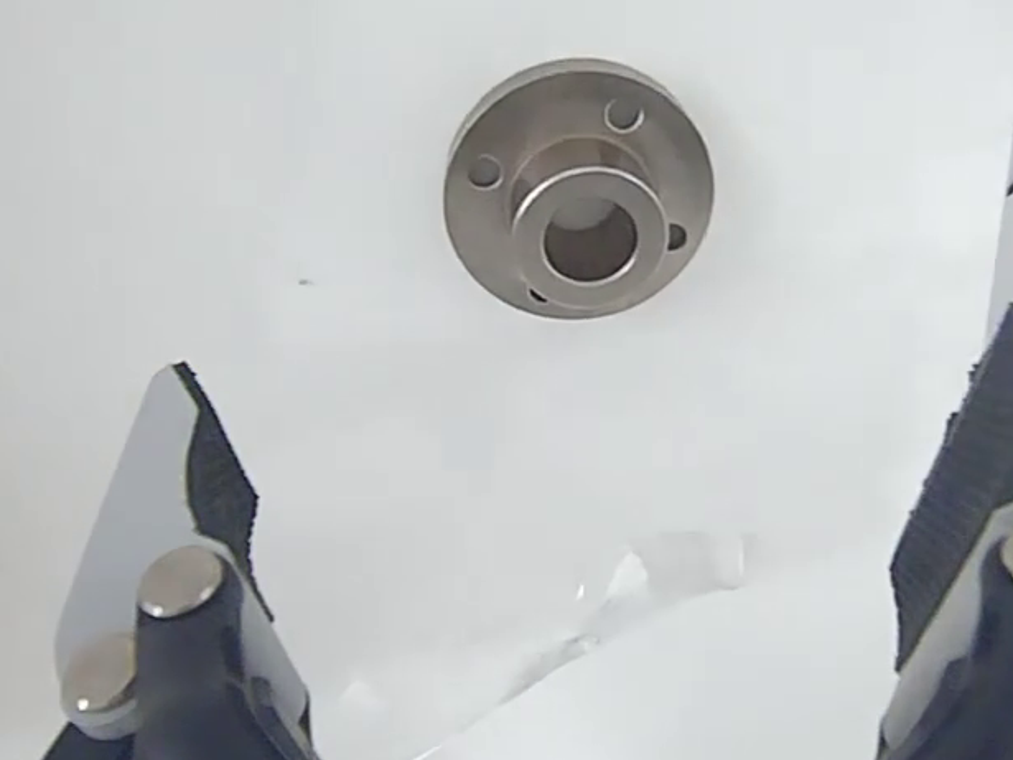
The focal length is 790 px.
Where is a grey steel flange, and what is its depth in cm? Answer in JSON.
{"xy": [575, 167], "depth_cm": 14.5}
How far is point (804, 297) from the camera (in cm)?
19.0
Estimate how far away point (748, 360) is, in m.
0.199
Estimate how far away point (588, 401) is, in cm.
20.0
